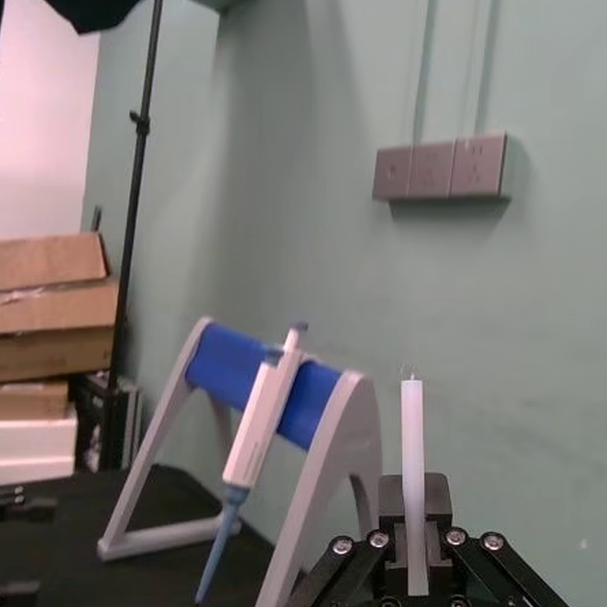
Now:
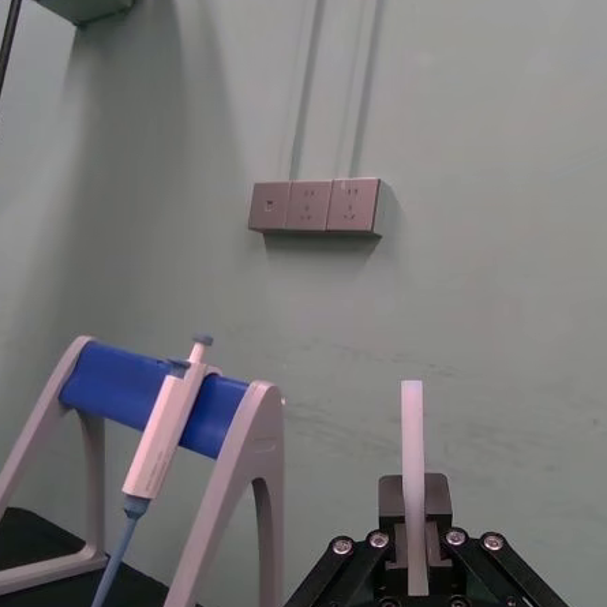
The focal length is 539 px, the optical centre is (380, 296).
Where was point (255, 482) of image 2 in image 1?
[351, 476]
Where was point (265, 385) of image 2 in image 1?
[356, 375]
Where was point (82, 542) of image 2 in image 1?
[220, 507]
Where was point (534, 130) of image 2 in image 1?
out of view
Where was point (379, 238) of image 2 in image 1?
[509, 199]
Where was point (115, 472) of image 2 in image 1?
hidden
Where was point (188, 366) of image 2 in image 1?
[282, 354]
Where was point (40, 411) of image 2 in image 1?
[170, 389]
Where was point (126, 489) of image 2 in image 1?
[225, 476]
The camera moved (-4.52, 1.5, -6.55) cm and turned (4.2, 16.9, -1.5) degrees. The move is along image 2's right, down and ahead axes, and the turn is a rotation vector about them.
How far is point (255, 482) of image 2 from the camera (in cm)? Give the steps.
Match in image 1: (351, 476)
Lens distortion: small
With the camera's turn undone = (351, 476) rotated by (-4.2, -16.9, 1.5) degrees = (175, 532)
Shift in x = 175 - 255 = -80 px
Pixels from centre = 175 - 380 = -205 px
Depth = (focal length * move right - pixels from centre * move ahead) / shift = (539 * (-4.52) - (-205) * (-6.55)) / (-80) = (-2436.28 - 1342.75) / (-80) = -3779.03 / (-80) = 47.2 cm
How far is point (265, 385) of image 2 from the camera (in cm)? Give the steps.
Match in image 1: (356, 375)
Lens distortion: small
With the camera's turn undone = (356, 375) rotated by (-4.2, -16.9, 1.5) degrees = (185, 419)
Shift in x = 185 - 265 = -80 px
Pixels from centre = 185 - 380 = -195 px
Depth = (focal length * move right - pixels from centre * move ahead) / shift = (539 * (-4.52) - (-195) * (-6.55)) / (-80) = (-2436.28 - 1277.25) / (-80) = -3713.53 / (-80) = 46.4 cm
